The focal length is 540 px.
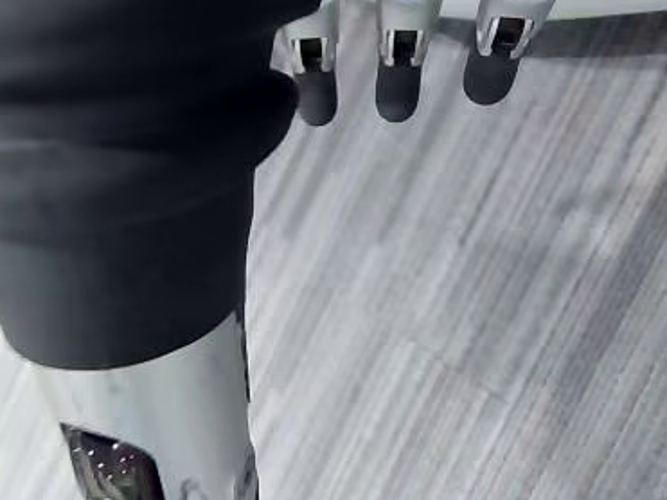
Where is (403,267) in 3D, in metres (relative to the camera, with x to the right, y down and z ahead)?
(0.099, 0.023, 0.781)

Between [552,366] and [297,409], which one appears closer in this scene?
[552,366]

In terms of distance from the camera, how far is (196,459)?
0.236ft

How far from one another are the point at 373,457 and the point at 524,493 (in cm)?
20.0

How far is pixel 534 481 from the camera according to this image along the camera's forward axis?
0.60 m

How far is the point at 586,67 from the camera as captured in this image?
0.68 m

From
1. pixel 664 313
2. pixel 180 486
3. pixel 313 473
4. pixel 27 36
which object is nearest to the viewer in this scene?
pixel 27 36

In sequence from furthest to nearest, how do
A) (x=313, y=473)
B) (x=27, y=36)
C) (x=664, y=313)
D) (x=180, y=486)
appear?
1. (x=313, y=473)
2. (x=664, y=313)
3. (x=180, y=486)
4. (x=27, y=36)

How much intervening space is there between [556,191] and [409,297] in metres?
0.24

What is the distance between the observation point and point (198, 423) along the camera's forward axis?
0.231ft

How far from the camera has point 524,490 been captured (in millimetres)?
602

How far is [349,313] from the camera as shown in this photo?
82.2cm

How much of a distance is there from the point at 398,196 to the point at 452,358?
0.26 m

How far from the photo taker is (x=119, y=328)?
60 millimetres

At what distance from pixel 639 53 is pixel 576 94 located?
7.9 centimetres

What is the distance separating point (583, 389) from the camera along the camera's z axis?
59.2 centimetres

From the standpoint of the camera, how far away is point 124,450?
0.07m

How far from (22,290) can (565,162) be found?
2.285ft

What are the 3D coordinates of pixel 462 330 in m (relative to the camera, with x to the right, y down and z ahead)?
(0.162, 0.099, 0.698)

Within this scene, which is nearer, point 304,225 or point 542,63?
point 542,63

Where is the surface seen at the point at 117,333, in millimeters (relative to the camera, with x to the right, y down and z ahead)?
(-24, 9, 60)

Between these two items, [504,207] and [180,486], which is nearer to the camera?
[180,486]
